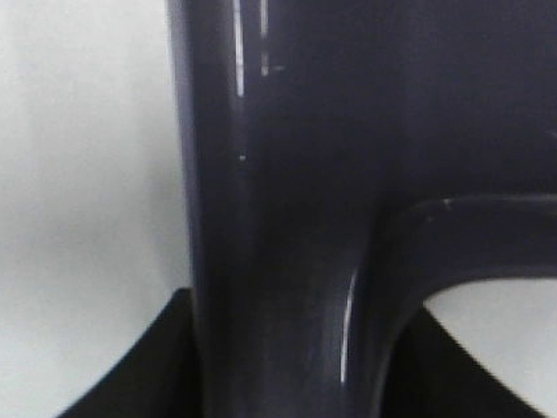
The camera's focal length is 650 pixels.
1. need distance pixel 373,301 to the handle located at 291,205
Answer in a sentence.
The distance separating pixel 373,301 and the handle located at 291,205 is roughly 2.4 centimeters.
2. What distance separates the handle located at 291,205 from the camera? Answer in a sentence.
The depth at the handle located at 291,205 is 12.1 centimeters.
3. Pixel 29,216 closer than 30 centimeters to the lens? True or false?
true
